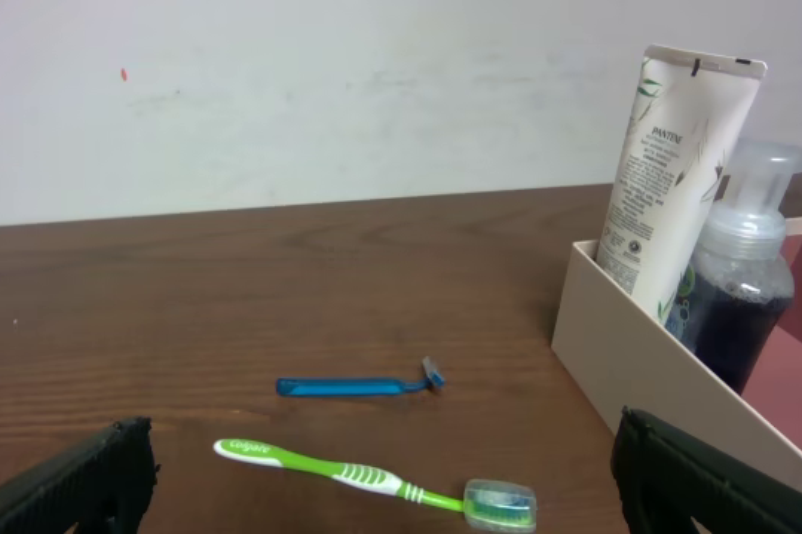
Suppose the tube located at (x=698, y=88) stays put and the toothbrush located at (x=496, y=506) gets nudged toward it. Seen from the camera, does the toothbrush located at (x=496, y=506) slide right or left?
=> Right
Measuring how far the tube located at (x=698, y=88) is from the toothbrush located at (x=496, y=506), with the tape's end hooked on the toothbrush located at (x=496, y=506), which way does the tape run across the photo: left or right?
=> Right
